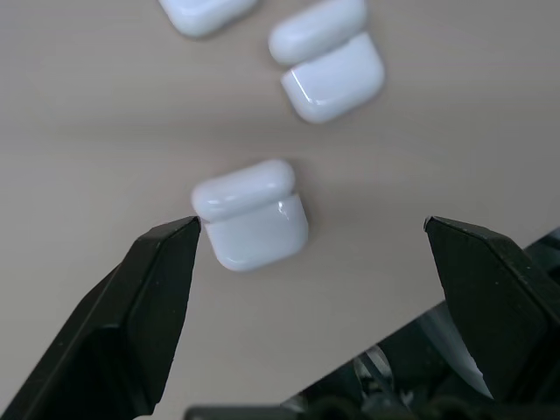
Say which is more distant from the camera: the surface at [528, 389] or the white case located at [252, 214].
Of the surface at [528, 389] and the white case located at [252, 214], the one sitting further away is the white case located at [252, 214].
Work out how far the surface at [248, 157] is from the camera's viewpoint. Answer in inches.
The camera sees the surface at [248, 157] at a depth of 6.6 inches.
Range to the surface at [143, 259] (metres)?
The distance between the lens and the surface at [143, 259] is 0.070 metres.
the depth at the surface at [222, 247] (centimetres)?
Seen from the camera, the surface at [222, 247] lies at a depth of 16.4 centimetres.
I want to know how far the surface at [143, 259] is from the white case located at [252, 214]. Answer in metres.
The distance separating the surface at [143, 259] and the white case located at [252, 214] is roughly 0.098 metres.
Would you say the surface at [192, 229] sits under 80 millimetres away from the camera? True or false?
False.
